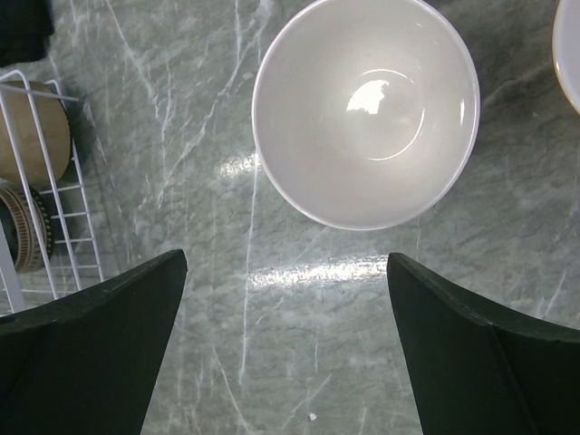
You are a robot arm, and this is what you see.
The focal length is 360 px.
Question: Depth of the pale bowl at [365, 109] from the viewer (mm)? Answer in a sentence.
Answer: The distance between the lens and the pale bowl at [365, 109] is 223 mm.

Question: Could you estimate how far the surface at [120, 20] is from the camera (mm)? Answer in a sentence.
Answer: Measured from the camera, the surface at [120, 20] is 337 mm away.

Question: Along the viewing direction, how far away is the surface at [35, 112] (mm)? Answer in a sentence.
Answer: Seen from the camera, the surface at [35, 112] lies at a depth of 336 mm.

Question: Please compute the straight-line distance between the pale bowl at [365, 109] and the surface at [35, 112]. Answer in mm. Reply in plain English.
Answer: Straight-line distance, the pale bowl at [365, 109] to the surface at [35, 112]: 315 mm.

